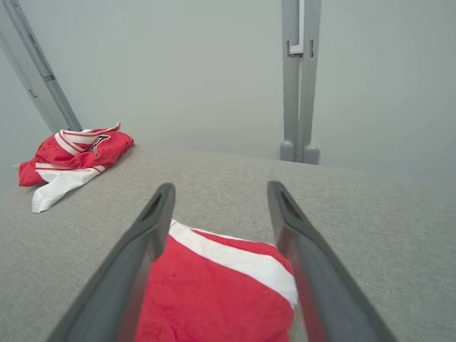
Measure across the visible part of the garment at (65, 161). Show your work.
Physical size: about 22.1 cm
Endpoints: (29, 186), (119, 125)
Size in pixels = sqrt((119 - 29)^2 + (186 - 125)^2) = 109 px
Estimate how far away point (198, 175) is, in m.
0.392
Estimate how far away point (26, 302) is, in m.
0.255
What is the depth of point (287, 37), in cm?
54.0
